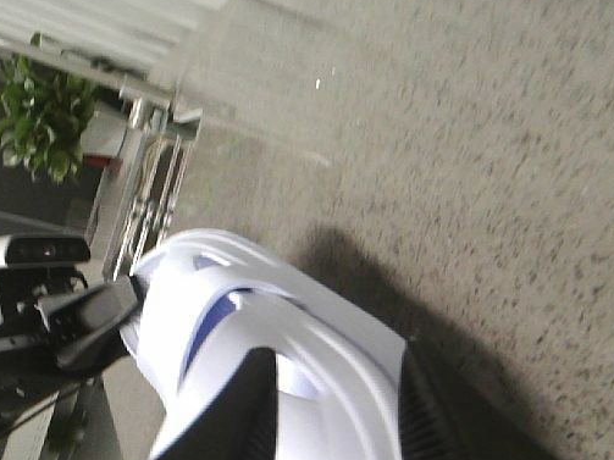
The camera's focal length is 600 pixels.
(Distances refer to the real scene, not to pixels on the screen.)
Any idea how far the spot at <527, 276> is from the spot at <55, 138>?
About 1521 millimetres
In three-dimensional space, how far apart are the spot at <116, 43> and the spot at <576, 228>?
About 1389 millimetres
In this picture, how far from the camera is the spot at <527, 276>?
About 236 millimetres
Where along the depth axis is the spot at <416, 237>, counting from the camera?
About 312 millimetres
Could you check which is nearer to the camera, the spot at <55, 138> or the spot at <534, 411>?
The spot at <534, 411>
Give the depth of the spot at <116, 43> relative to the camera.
About 1423 millimetres
